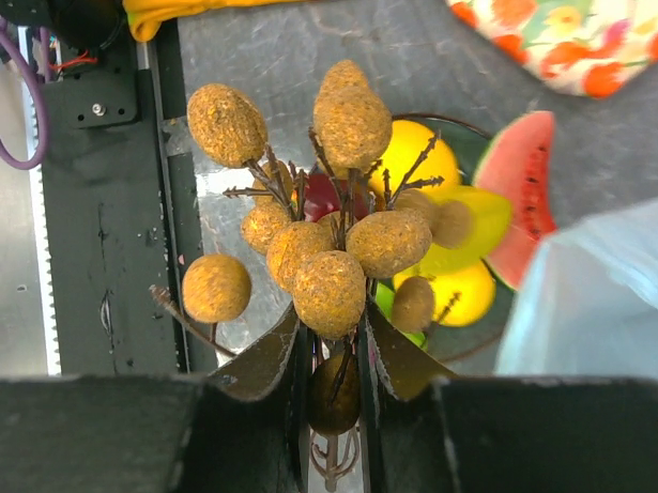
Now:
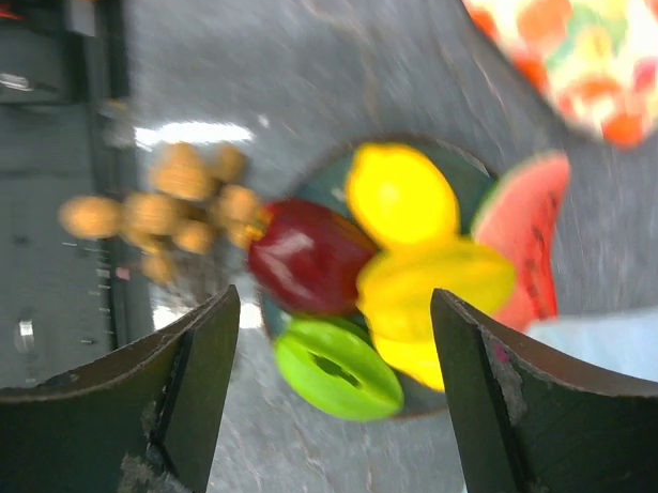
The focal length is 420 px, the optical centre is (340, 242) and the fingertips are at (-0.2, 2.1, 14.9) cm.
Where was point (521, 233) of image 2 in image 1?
[514, 177]
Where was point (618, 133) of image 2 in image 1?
[598, 86]
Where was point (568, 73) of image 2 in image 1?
[544, 45]
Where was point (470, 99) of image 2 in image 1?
[462, 80]
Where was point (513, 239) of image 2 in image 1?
[507, 182]
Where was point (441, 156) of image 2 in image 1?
[442, 128]
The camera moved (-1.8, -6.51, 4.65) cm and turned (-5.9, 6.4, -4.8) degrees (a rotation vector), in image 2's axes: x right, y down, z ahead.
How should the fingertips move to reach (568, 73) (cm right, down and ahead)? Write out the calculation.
Match in image 1: (544, 45)
Lens distortion: small
Corrected for the turn = (544, 45) rotated by (5.9, -6.4, 4.8) degrees = (515, 17)
Disparity in y = 17 − 73 = -56 px
Pixels from centre = 17 − 242 = -225 px
Depth = (focal length × move down − pixels from centre × move ahead) / disparity = (420 × (-6.51) − (-225) × 4.65) / (-56) = (-2734.2 − (-1046.25)) / (-56) = -1687.95 / (-56) = 30.1 cm
Right of the camera ≈ 16.6 cm
Down from the camera ≈ -12.3 cm
Offset = (right, down, depth) − fingertips = (16.6, -12.3, 30.1) − (-0.2, 2.1, 14.9) = (16.8, -14.4, 15.2) cm
Between the fingers? no
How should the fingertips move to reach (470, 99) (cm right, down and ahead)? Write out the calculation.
Match in image 1: (462, 80)
Lens distortion: small
Corrected for the turn = (462, 80) rotated by (5.9, -6.4, 4.8) degrees = (432, 43)
Disparity in y = 43 − 99 = -56 px
Pixels from centre = 43 − 242 = -199 px
Depth = (focal length × move down − pixels from centre × move ahead) / disparity = (420 × (-6.51) − (-199) × 4.65) / (-56) = (-2734.2 − (-925.35)) / (-56) = -1808.85 / (-56) = 32.3 cm
Right of the camera = (x − centre x) × depth / focal length = (470 − 340) × 32.3 / 420 = 10.0 cm
Down from the camera = (y − centre y) × depth / focal length = (99 − 242) × 32.3 / 420 = -11.0 cm
Offset = (right, down, depth) − fingertips = (10.0, -11.0, 32.3) − (-0.2, 2.1, 14.9) = (10.2, -13.1, 17.4) cm
Between the fingers? no
